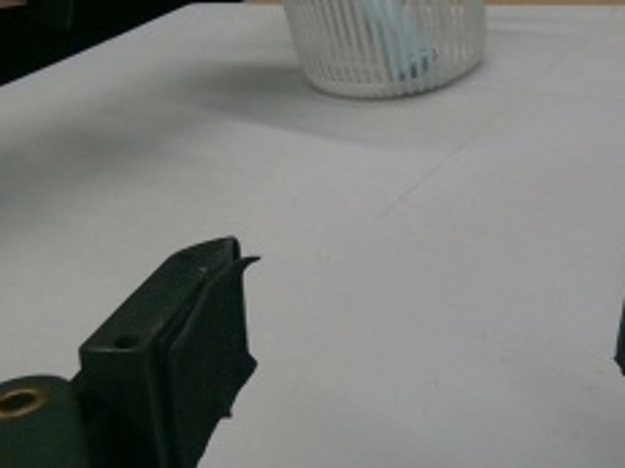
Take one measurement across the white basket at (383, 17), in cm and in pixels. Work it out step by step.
True size ≈ 11.8 cm
Edges: (288, 17), (482, 17)
Size in pixels = 482 - 288 = 194 px
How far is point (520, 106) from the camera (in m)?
0.32
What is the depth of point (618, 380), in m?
0.17
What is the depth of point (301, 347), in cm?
20.2
